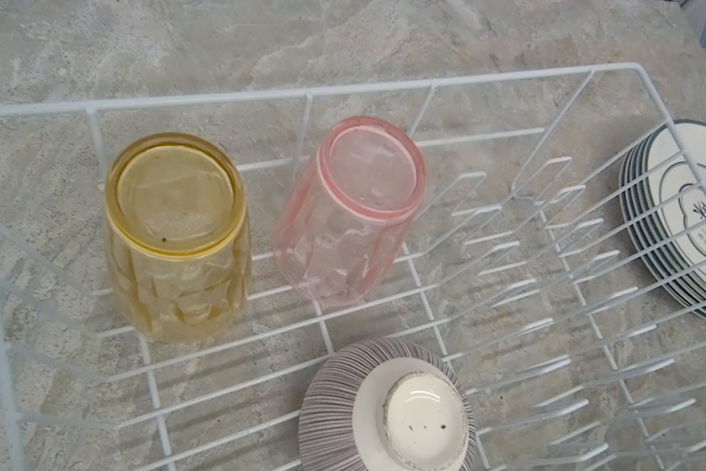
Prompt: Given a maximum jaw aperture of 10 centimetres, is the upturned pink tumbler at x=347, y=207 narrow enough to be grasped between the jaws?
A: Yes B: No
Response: A: Yes

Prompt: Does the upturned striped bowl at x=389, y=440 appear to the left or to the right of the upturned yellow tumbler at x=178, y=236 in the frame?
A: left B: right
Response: B: right

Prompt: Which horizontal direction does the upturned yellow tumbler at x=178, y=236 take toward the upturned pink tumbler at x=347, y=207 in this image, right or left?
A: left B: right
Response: B: right

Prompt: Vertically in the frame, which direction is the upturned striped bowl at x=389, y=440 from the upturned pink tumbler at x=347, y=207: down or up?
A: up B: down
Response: B: down

